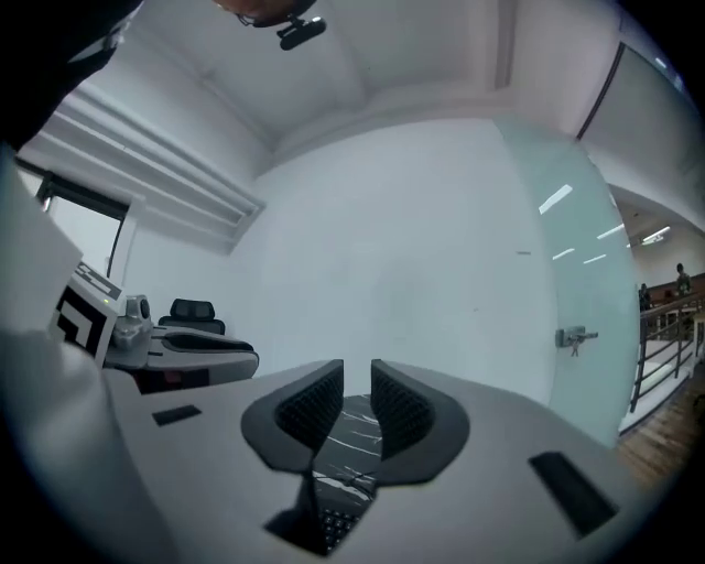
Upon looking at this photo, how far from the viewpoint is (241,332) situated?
1180mm

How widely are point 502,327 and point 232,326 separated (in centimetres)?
188.3

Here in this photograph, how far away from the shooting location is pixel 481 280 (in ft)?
2.273

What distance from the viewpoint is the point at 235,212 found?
1.396 meters

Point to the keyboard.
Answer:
(334, 528)

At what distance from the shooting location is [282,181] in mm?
1336

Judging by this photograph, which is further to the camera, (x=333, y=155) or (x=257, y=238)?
(x=257, y=238)

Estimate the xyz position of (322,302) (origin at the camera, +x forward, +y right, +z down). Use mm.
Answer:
(968, -203, 126)

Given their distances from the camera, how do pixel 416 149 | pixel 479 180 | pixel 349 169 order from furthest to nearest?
1. pixel 349 169
2. pixel 416 149
3. pixel 479 180

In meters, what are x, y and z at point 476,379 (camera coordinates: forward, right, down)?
(0.611, 0.562, 0.461)

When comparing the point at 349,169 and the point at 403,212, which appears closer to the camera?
the point at 403,212

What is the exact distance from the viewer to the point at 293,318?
3.339 feet

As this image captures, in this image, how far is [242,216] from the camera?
146.8cm

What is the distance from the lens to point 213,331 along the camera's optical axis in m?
1.047

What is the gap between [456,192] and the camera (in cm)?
79.4

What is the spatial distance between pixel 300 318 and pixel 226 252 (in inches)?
45.86

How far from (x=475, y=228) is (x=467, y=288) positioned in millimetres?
319

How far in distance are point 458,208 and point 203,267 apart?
6.681 ft
